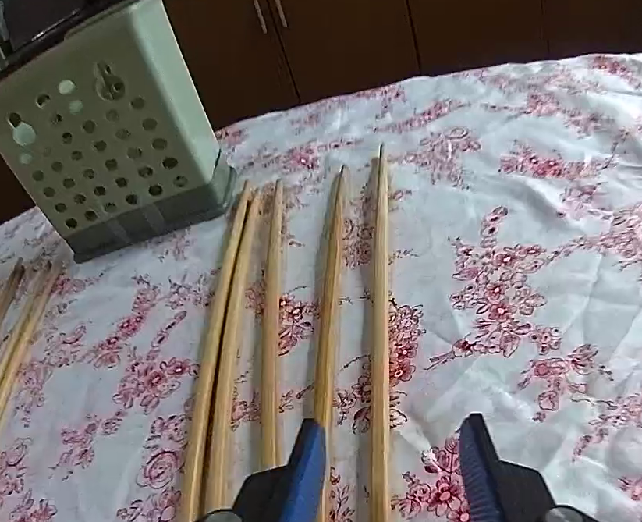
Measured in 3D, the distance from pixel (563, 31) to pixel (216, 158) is 1372 mm.
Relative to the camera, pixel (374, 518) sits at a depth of 134 mm.
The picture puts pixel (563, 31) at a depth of 1224 mm.
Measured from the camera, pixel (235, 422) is 182 mm away.
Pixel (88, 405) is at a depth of 214 mm.
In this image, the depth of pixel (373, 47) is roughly 1309 mm.
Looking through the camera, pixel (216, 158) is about 307 mm away.
